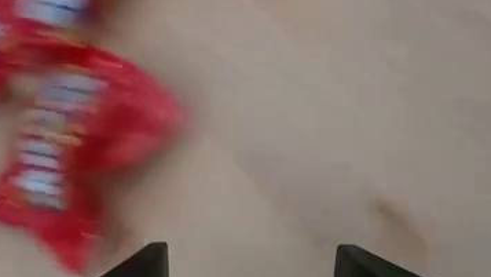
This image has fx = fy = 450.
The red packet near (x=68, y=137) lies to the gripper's left.
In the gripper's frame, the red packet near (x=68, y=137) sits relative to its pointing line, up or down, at 0.6 inches up.
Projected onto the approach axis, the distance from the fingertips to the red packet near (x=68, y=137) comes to 2.0 inches.
